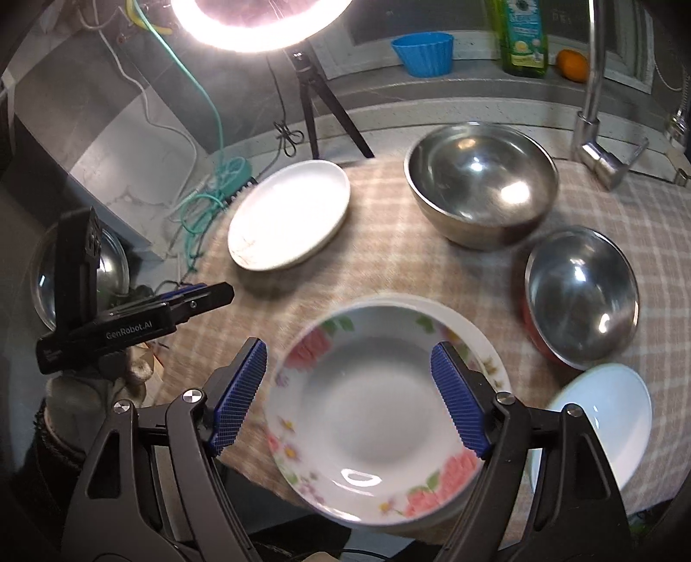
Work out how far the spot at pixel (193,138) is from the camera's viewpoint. ~55 centimetres.
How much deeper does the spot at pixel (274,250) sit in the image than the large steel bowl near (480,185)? ~9 centimetres.
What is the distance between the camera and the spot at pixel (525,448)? ~5 centimetres.
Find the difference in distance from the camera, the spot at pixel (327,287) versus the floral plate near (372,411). ~8 centimetres.
